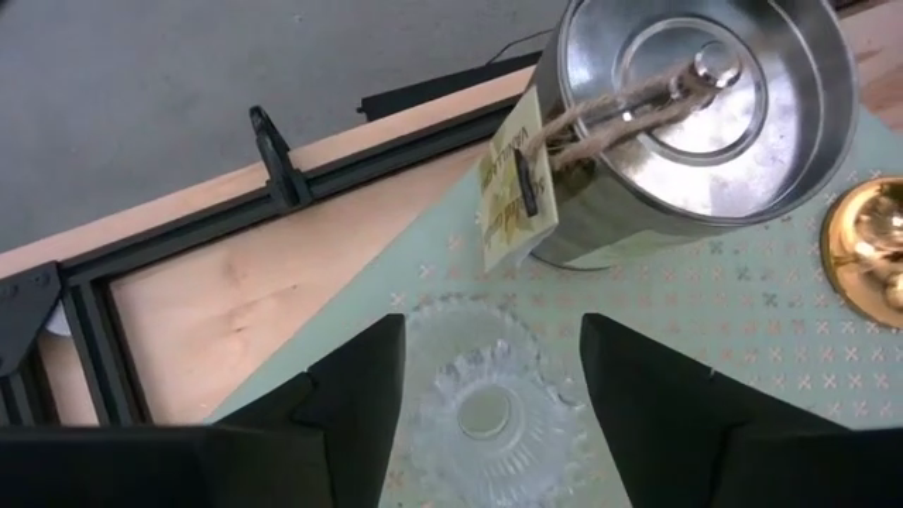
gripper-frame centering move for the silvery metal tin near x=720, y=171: right by 0.053 m and up by 0.037 m
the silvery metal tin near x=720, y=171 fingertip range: 0.066 m
